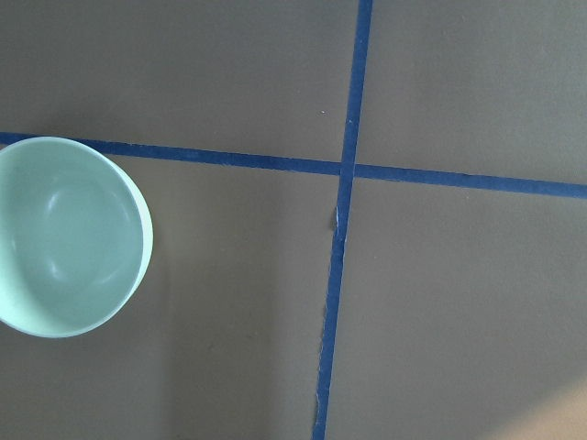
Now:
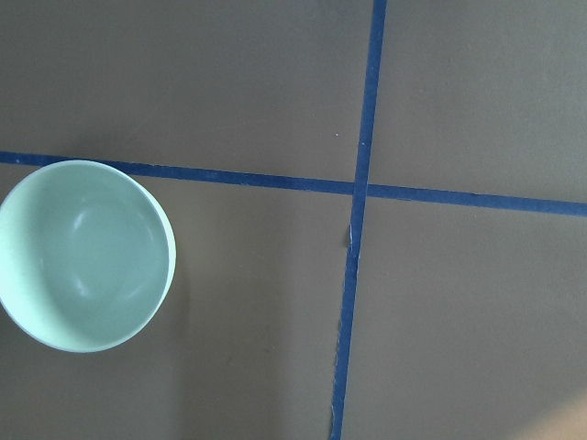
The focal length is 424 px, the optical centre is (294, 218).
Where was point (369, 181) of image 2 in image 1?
[356, 161]
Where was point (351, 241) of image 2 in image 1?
[338, 224]
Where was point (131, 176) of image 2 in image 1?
[106, 155]
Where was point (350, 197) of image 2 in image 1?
[337, 178]
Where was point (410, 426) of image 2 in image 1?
[397, 415]
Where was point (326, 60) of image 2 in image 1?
[311, 33]
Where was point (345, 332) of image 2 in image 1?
[330, 318]
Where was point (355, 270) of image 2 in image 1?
[341, 254]
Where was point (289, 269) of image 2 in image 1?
[273, 252]
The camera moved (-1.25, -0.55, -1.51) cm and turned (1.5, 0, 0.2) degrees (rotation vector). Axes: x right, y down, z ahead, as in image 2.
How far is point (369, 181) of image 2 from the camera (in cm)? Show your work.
Same point in image 1: (356, 161)
Lens distortion: small
Without the rotation = (356, 161) rotated by (-1.5, 0, -0.2) degrees = (356, 172)
Parallax in x = 356 − 369 = -13 px
Pixels from centre = 356 − 294 = 62 px
Depth = (focal length × move right − pixels from centre × move ahead) ÷ parallax = (424 × (-1.25) − 62 × (-1.51)) ÷ (-13) = (-530 − (-93.62)) ÷ (-13) = -436.38 ÷ (-13) = 33.6 cm
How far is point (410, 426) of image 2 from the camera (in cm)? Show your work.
Same point in image 1: (397, 415)
Lens distortion: small
Without the rotation = (397, 415) rotated by (-1.5, 0, -0.2) degrees = (399, 428)
Parallax in x = 399 − 410 = -11 px
Pixels from centre = 399 − 294 = 105 px
Depth = (focal length × move right − pixels from centre × move ahead) ÷ parallax = (424 × (-1.25) − 105 × (-1.51)) ÷ (-11) = (-530 − (-158.55)) ÷ (-11) = -371.45 ÷ (-11) = 33.8 cm
